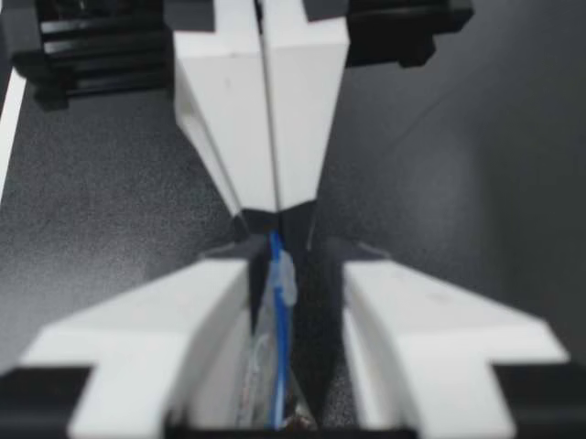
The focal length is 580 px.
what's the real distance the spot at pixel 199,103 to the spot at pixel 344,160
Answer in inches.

9.3 in

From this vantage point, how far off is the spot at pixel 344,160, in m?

0.394 m

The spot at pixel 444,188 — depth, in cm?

38.8 cm

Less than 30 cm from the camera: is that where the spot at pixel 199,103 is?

yep

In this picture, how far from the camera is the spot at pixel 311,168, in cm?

18.3 cm

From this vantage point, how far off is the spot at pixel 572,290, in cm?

36.0 cm

